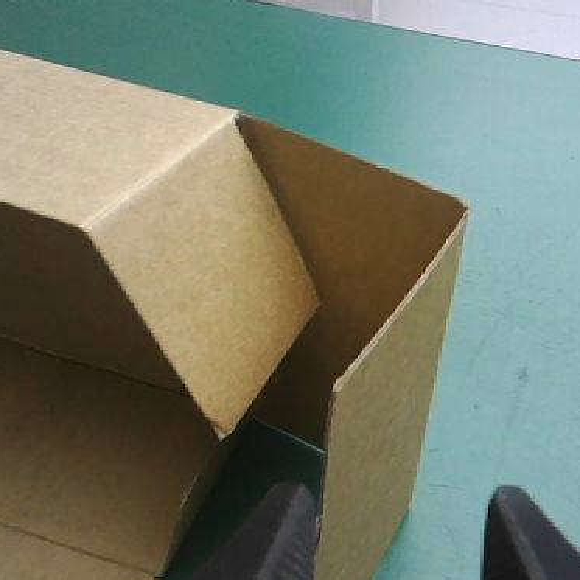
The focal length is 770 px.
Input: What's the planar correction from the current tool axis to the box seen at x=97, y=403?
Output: 6.4 inches left and 4.3 inches down.
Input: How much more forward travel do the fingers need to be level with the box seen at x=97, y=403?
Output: Approx. 10.9 inches.
